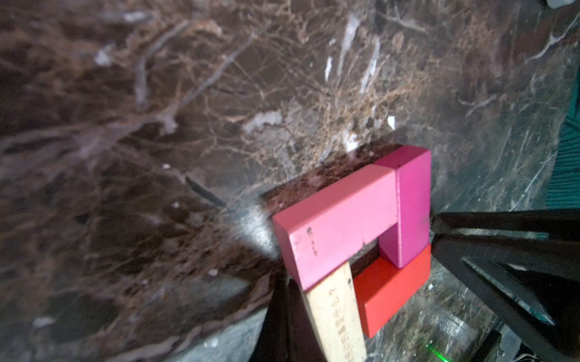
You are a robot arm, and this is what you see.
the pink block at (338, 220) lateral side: right
